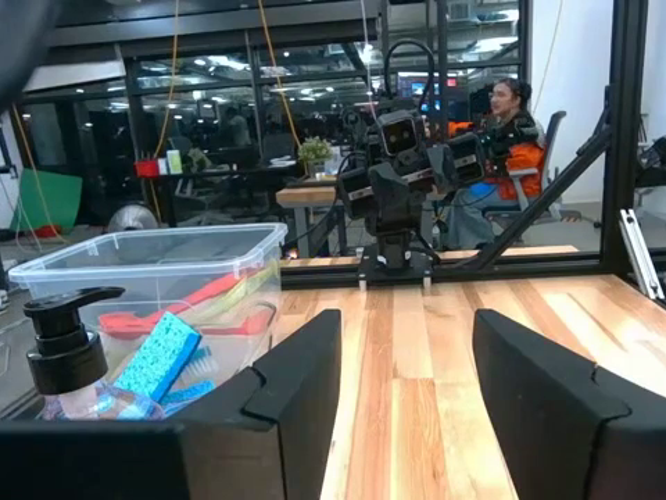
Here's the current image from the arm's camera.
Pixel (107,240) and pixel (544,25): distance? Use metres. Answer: That's roughly 4.146 metres.
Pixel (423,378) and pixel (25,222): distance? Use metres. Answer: That's roughly 5.762 metres.
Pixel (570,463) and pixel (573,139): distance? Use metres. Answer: That's roughly 4.039 metres.
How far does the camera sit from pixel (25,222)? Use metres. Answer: Approximately 5.100 metres.
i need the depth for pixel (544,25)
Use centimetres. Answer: Its depth is about 366.0 centimetres.
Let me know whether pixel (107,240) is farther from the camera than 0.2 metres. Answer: yep
